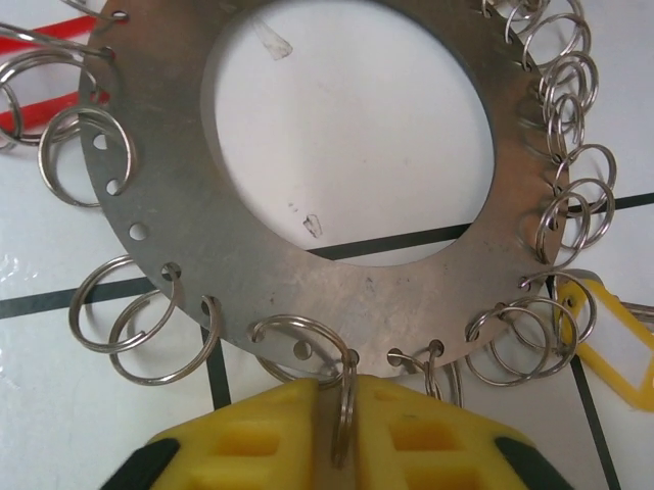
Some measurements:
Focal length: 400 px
the spot at pixel column 547, row 473 depth (from camera)	5.5 centimeters
nearest pick (the spot at pixel column 288, row 445, the spot at pixel column 415, row 381)	the spot at pixel column 288, row 445
the spot at pixel column 198, row 71-the spot at pixel column 424, row 444 closer to camera	the spot at pixel column 424, row 444
lens-to-spot at pixel column 218, row 169 distance	10.1 centimeters
Distance (the spot at pixel column 198, row 71, the spot at pixel column 508, row 301)	10.4 centimeters
